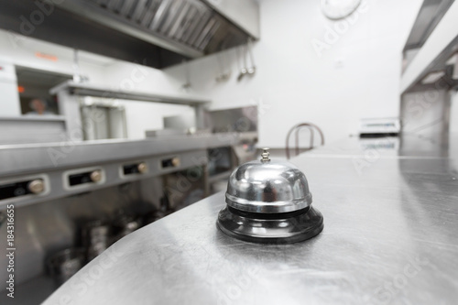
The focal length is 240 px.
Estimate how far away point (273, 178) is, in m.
0.198
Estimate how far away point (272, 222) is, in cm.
19.3
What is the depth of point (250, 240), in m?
0.189
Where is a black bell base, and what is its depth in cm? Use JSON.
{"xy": [271, 225], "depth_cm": 19.2}
